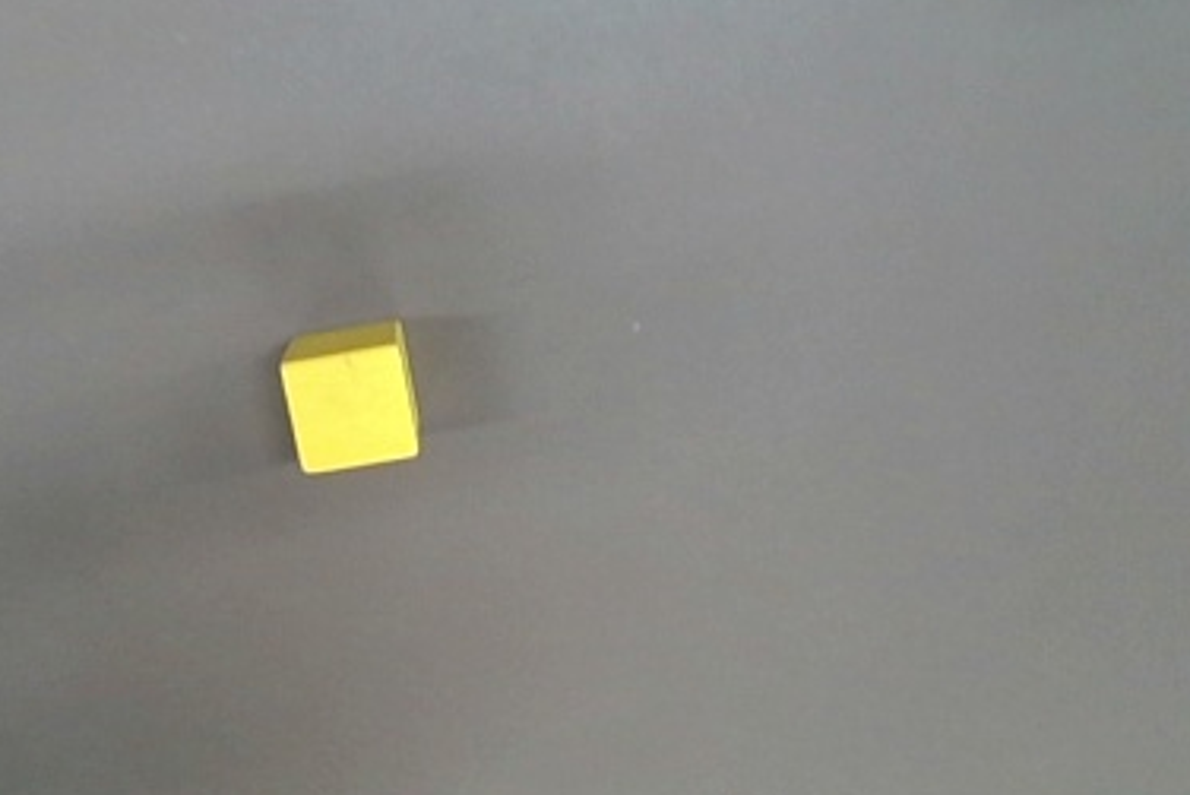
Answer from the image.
Before the grasp: does the yellow block at (352,407) fit within a 90 millimeters grip aperture? Write 1 for yes and 0 for no.
Answer:
1
Tell me the distance between the camera and the yellow block at (352,407). Give it in mm.
Answer:
503
